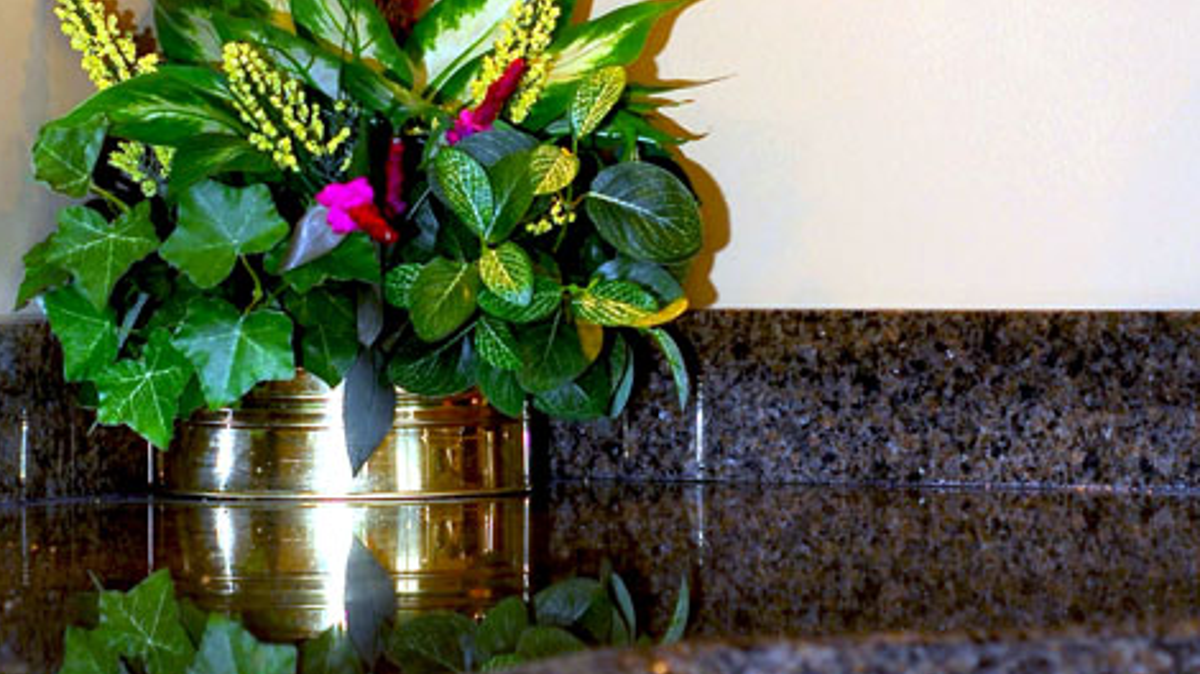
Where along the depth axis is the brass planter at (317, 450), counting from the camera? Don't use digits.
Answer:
six feet
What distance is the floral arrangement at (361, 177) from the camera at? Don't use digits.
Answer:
six feet
